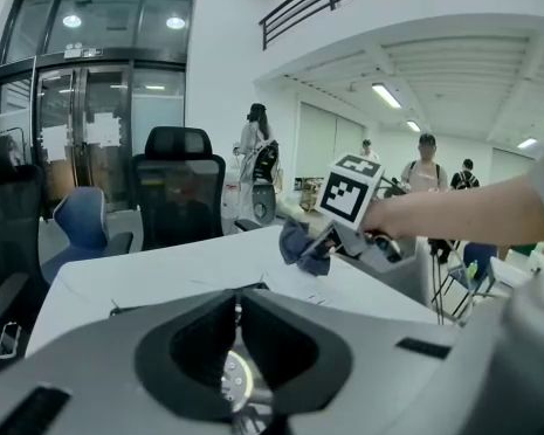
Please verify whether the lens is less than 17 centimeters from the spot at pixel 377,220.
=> Nope.
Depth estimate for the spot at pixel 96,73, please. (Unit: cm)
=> Maybe 131.3 centimeters.
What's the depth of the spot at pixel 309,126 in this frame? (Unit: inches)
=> Roughly 154.9 inches from the viewpoint.
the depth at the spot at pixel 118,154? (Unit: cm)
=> It's roughly 200.6 centimeters from the lens.
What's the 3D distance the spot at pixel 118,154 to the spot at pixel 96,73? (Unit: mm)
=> Estimated: 1410 millimeters.
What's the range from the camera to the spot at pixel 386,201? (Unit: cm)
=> Around 22.3 centimeters.
